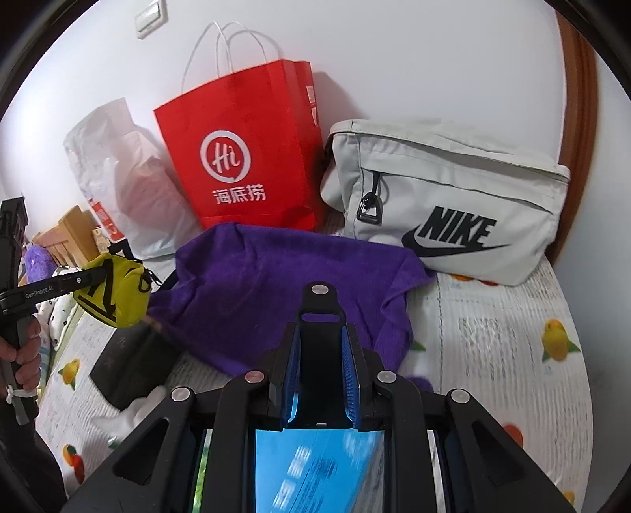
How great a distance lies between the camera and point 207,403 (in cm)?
6.4

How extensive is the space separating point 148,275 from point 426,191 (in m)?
0.31

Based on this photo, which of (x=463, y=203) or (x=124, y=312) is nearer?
(x=124, y=312)

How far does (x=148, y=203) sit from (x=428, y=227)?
1.454 ft

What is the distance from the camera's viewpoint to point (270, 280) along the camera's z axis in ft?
1.09

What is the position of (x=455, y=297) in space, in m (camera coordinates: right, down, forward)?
(0.170, 0.037, 0.273)

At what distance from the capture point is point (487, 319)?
0.791 feet

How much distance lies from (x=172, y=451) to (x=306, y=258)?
317 millimetres

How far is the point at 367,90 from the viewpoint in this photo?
12.04 inches

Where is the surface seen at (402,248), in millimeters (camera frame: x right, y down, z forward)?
(103, -26, 295)

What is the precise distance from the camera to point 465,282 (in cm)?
28.7

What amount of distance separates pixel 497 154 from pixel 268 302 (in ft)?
1.11

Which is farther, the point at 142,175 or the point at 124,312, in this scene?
the point at 142,175

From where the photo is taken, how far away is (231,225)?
385mm

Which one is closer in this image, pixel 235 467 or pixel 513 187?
pixel 235 467

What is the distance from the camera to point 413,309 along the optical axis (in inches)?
10.63

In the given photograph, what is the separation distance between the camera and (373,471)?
0.15 meters
